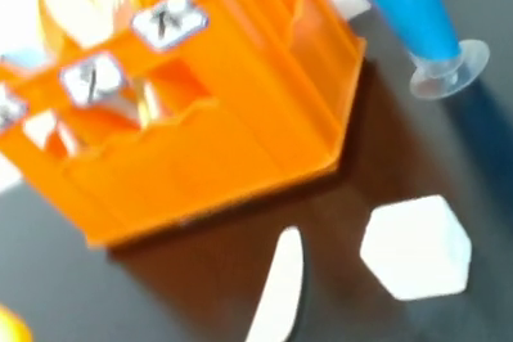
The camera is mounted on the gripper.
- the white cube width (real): 0.050 m.
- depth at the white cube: 0.319 m.
